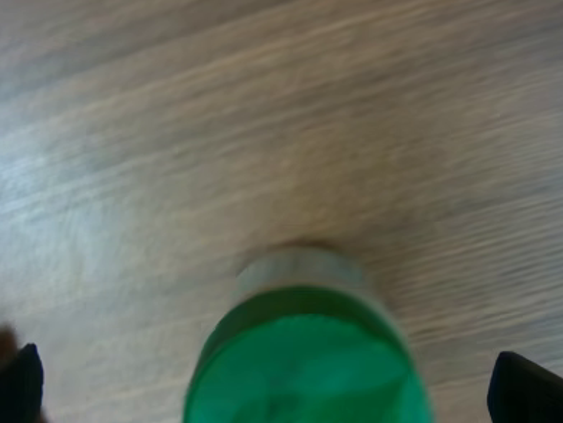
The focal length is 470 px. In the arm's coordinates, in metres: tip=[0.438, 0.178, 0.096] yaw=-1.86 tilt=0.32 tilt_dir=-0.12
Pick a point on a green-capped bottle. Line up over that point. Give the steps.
Green-capped bottle: at (306, 393)
Going straight down, the gripper lands at: (269, 336)
Gap right in the picture ≈ 0.009 m
Gap up in the picture ≈ -0.014 m
Picture right, in the arm's axes = (cos(yaw), sin(yaw)) = (cos(-1.86), sin(-1.86)) = (-0.285, -0.958)
Picture up, in the arm's axes = (-sin(yaw), cos(yaw)) = (0.958, -0.285)
Move = gap right * picture right + gap up * picture up = 0.009 * (-0.285, -0.958) + (-0.014) * (0.958, -0.285) = (-0.016, -0.005) m
Goal = tip + move = (0.438, 0.178) + (-0.016, -0.005) = (0.422, 0.173) m
Length of the move = sqrt((-0.016)^2 + (-0.005)^2) = 0.017 m
Already lined up (within 0.02 m)? 0.017 < 0.02, so yes
